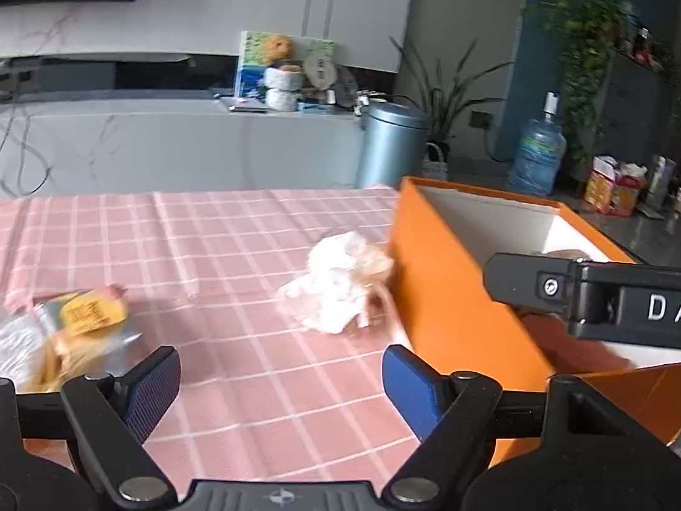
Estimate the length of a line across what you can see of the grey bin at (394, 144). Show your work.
True size: about 23.9 cm
Edge pixels: (362, 143), (425, 149)
Apparent size = sqrt((425 - 362)^2 + (149 - 143)^2) = 63 px
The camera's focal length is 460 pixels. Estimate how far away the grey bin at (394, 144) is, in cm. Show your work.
Depth = focal length * true size / apparent size = 460 * 23.9 / 63 = 174.5 cm
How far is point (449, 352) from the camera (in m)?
0.321
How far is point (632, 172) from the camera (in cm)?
219.3
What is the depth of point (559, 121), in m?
2.272
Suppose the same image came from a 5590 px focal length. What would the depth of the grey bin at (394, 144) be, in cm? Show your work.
Depth = focal length * true size / apparent size = 5590 * 23.9 / 63 = 2120.7 cm
